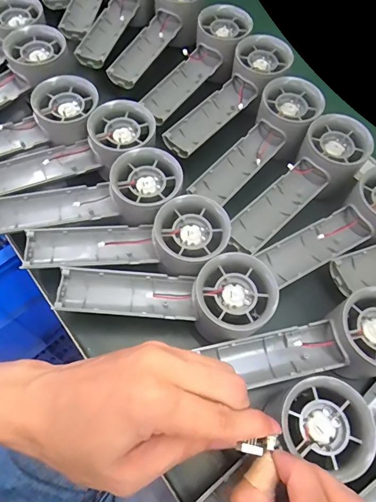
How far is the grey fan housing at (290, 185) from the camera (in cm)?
33.1
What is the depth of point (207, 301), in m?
0.264
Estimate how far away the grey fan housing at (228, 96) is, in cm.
36.1
